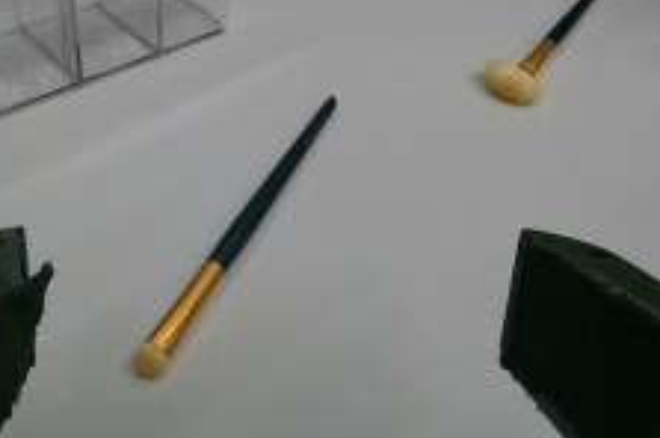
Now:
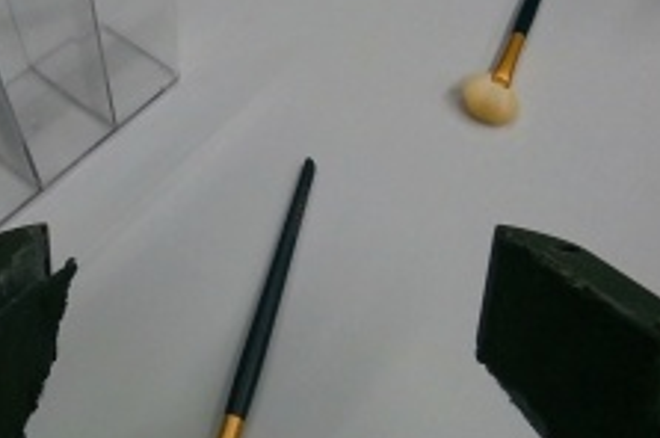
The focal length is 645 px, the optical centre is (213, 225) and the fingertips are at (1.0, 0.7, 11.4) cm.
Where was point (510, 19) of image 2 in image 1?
[544, 31]
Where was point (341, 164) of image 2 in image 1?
[361, 111]
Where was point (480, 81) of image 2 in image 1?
[506, 66]
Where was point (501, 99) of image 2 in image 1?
[525, 83]
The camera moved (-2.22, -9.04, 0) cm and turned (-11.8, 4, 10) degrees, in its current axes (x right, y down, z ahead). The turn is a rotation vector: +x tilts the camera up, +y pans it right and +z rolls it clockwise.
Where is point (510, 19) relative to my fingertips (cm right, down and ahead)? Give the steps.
Match in image 1: (544, 31)
Lens distortion: small
Corrected for the turn = (544, 31) rotated by (11.8, -4, -10) degrees = (465, -173)
Shift in y = -173 - 19 = -192 px
Pixels from centre = -173 - 225 = -398 px
Depth = (focal length * move down - pixels from centre * move ahead) / shift = (645 * (-9.04) - (-398) * 0) / (-192) = (-5830.8 - 0) / (-192) = -5830.8 / (-192) = 30.4 cm
Right of the camera = (x - centre x) * depth / focal length = (510 - 213) * 30.4 / 645 = 14.0 cm
Down from the camera = (y - centre y) * depth / focal length = (19 - 225) * 30.4 / 645 = -9.7 cm
From the fingertips = (right, down, depth) - fingertips = (14.0, -9.7, 30.4) - (1.0, 0.7, 11.4) = (13.0, -10.4, 19.0) cm
Between the fingers? no
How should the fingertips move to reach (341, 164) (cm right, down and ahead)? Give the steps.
Match in image 1: (361, 111)
Lens distortion: small
Corrected for the turn = (361, 111) rotated by (11.8, -4, -10) degrees = (287, -52)
Shift in y = -52 - 164 = -216 px
Pixels from centre = -52 - 225 = -277 px
Depth = (focal length * move down - pixels from centre * move ahead) / shift = (645 * (-9.04) - (-277) * 0) / (-216) = (-5830.8 - 0) / (-216) = -5830.8 / (-216) = 27.0 cm
Right of the camera = (x - centre x) * depth / focal length = (341 - 213) * 27.0 / 645 = 5.4 cm
Down from the camera = (y - centre y) * depth / focal length = (164 - 225) * 27.0 / 645 = -2.6 cm
From the fingertips = (right, down, depth) - fingertips = (5.4, -2.6, 27.0) - (1.0, 0.7, 11.4) = (4.4, -3.3, 15.6) cm
Between the fingers? no
